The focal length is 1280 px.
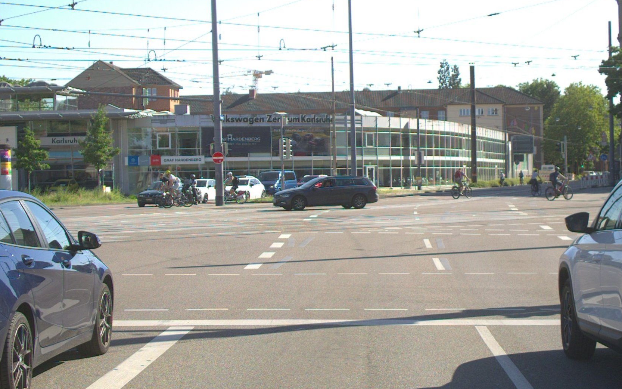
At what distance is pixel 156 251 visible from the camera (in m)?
26.5

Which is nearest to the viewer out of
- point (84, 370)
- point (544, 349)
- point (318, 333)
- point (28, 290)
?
point (28, 290)

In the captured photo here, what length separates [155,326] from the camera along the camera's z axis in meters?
13.4

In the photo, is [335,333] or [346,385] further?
[335,333]

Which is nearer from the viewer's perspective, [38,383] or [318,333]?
[38,383]

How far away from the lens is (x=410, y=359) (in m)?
11.2

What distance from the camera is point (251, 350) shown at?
11.6 metres

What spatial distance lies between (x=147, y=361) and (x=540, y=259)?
1488 centimetres

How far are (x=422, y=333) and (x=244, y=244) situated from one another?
1581 centimetres

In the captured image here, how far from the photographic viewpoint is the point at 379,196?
5698 cm

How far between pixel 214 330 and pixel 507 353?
3.15 meters

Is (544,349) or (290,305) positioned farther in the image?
(290,305)

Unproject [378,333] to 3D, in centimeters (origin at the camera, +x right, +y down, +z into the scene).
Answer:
(68, 139, 1293)

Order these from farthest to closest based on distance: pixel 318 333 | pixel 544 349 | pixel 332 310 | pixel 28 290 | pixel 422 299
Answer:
pixel 422 299 > pixel 332 310 > pixel 318 333 > pixel 544 349 > pixel 28 290

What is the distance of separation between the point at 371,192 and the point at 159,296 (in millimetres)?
40181

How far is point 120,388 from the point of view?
30.8ft

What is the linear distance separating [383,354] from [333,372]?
4.12ft

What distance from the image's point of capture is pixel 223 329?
42.9ft

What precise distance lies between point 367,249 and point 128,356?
1635 centimetres

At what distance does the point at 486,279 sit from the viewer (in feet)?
65.7

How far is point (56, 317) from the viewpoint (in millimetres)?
8794

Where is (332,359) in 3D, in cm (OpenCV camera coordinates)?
(18, 141, 1103)

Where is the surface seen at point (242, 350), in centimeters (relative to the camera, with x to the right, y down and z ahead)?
(-62, 141, 1161)
